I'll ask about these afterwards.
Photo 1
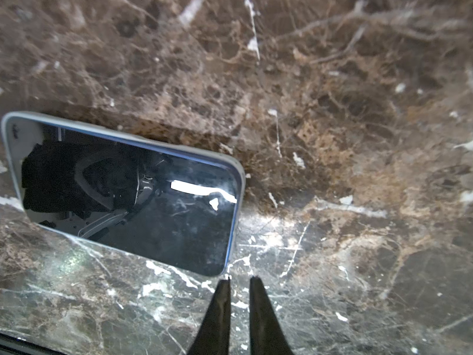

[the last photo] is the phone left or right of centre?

Left.

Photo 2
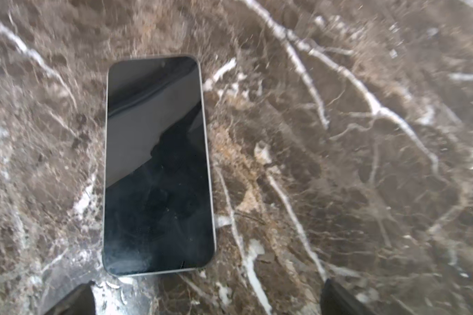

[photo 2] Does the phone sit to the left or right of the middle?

Left.

